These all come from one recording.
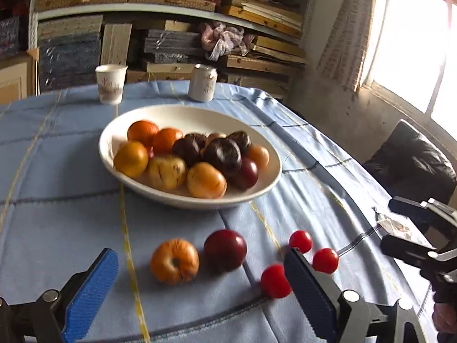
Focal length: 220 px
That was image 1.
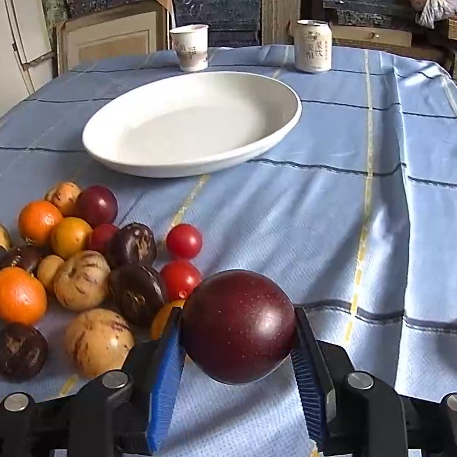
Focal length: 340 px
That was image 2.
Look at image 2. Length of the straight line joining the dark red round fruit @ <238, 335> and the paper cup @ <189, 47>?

About 58.0 centimetres.

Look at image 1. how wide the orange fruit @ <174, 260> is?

About 4.1 centimetres.

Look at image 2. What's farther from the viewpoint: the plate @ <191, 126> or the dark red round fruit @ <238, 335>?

The plate.

